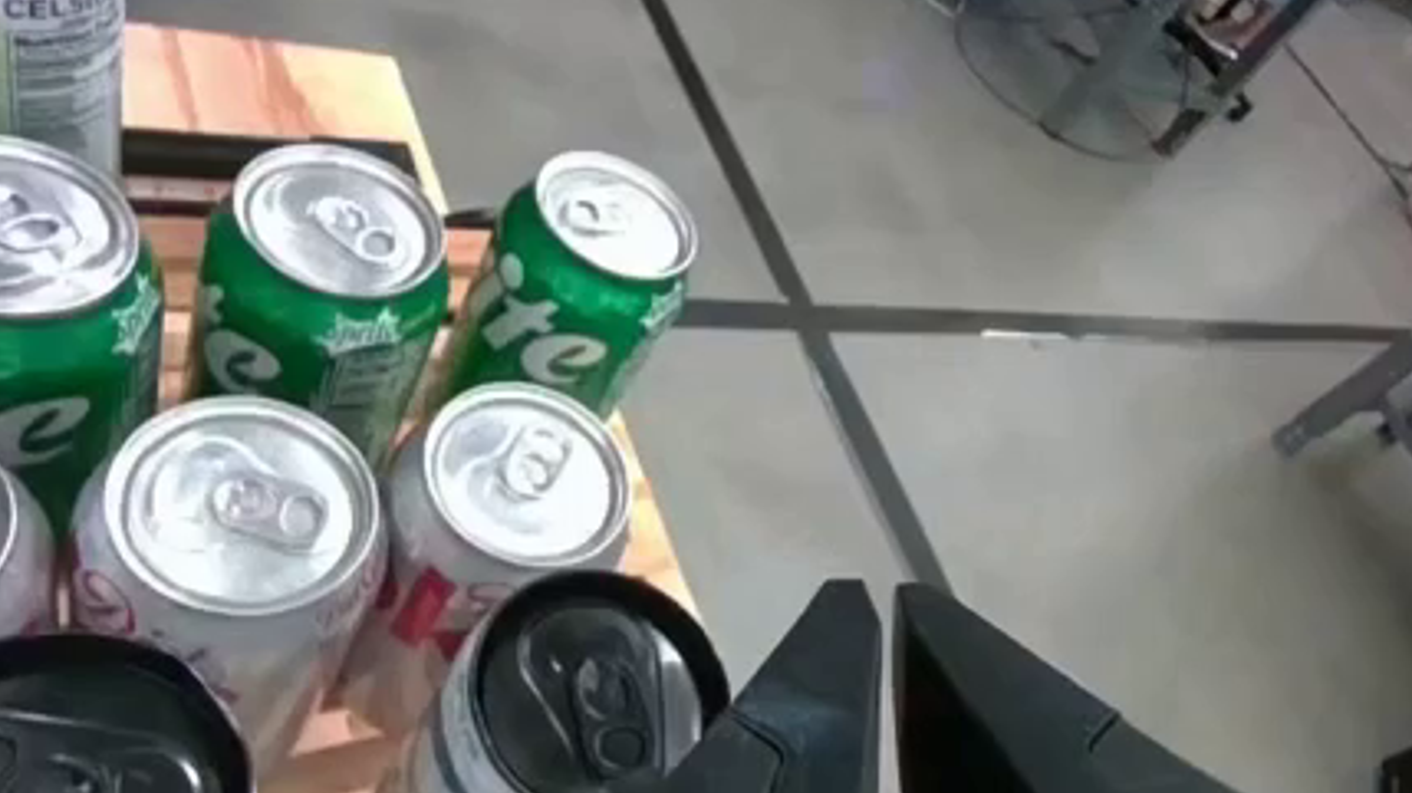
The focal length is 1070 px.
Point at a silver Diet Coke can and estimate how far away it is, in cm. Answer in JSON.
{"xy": [228, 531], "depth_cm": 22.9}
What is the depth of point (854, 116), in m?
2.616
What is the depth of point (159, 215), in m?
0.585
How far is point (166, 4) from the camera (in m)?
1.776
